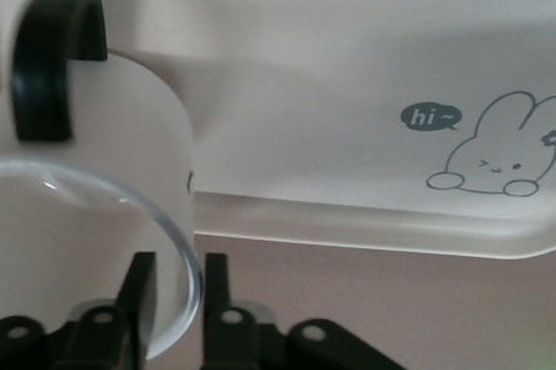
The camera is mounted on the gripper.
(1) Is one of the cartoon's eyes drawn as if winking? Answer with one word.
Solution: Yes
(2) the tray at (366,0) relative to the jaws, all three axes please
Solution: right: 0.070 m, up: 0.104 m and forward: 0.028 m
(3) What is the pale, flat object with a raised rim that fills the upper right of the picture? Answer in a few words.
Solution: A white tray
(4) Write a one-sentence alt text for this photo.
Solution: A black gripper reaches over a clear rim beside a white tray printed with a cartoon bunny.
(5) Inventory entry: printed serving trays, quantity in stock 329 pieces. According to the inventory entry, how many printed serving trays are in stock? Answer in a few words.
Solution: 329 pieces
